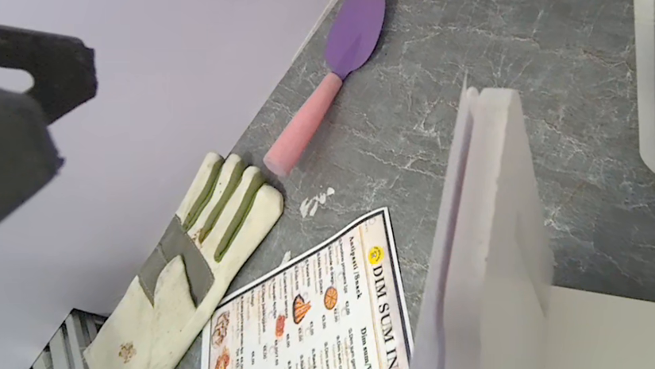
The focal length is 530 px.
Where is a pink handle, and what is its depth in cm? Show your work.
Position in the image: (281, 159)
Endpoints: (272, 171), (339, 77)
Size in pixels = √((339 - 272)² + (171 - 77)²) = 115 px
Real size ≈ 10.5 cm
Distance from the camera = focal length × real size / size in pixels = 530 × 10.5 / 115 = 48.4 cm
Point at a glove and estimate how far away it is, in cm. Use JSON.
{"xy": [233, 206], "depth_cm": 50.2}
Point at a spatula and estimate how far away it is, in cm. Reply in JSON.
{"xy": [360, 17], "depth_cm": 52.4}
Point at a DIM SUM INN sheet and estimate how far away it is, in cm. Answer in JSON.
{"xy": [307, 338], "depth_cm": 40.3}
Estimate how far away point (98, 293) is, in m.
0.61
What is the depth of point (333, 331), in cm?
39.2
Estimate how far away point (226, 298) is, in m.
0.47
